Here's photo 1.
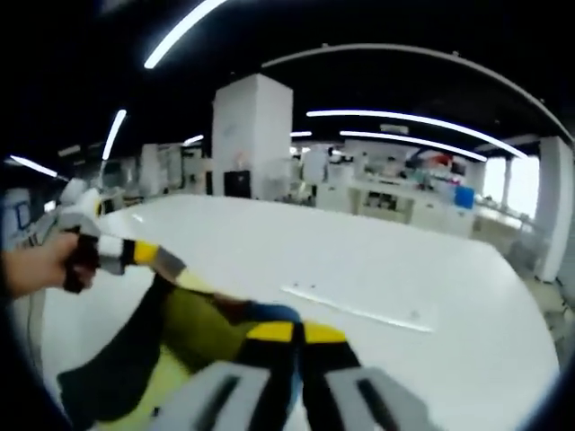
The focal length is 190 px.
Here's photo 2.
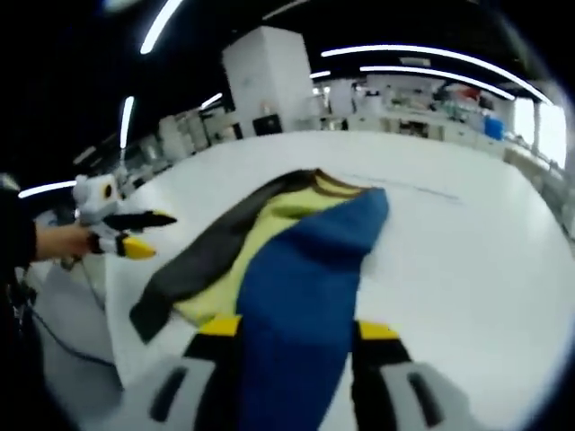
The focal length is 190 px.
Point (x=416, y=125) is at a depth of 3.32 meters.
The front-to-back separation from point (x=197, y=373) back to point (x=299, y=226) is 0.17 meters.
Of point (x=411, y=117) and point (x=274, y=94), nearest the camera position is point (x=411, y=117).
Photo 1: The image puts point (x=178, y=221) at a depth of 0.76 meters.
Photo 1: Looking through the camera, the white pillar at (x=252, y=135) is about 2.40 meters away.
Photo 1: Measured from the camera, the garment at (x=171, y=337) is 0.18 meters away.
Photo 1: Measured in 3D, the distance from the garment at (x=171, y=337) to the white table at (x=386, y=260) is 0.49 meters.
